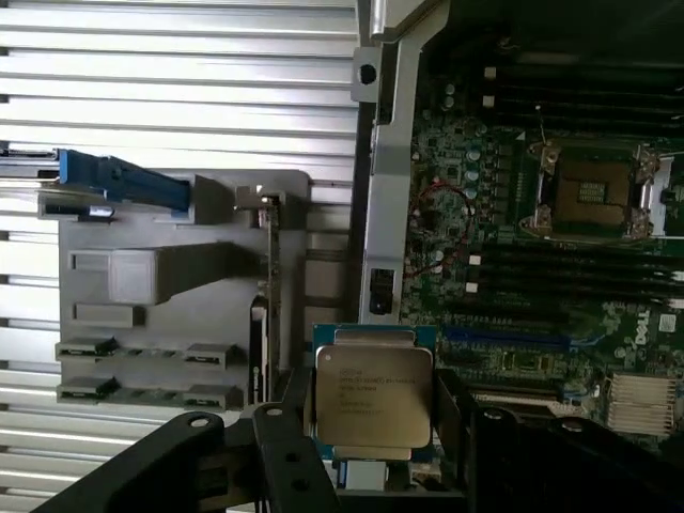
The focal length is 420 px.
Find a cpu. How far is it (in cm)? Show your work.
Location: (373, 397)
Opposite edges: (373, 458), (374, 326)
Apparent size = √((374 - 373)² + (458 - 326)²) = 132 px
True size ≈ 4.2 cm
Distance from the camera = focal length · true size / apparent size = 420 · 4.2 / 132 = 13.4 cm
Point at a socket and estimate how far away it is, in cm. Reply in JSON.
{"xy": [588, 192], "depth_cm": 31.7}
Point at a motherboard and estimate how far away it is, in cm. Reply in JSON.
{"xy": [513, 268], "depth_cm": 32.6}
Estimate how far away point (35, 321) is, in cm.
37.3
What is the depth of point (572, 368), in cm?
33.1
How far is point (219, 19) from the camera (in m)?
0.34
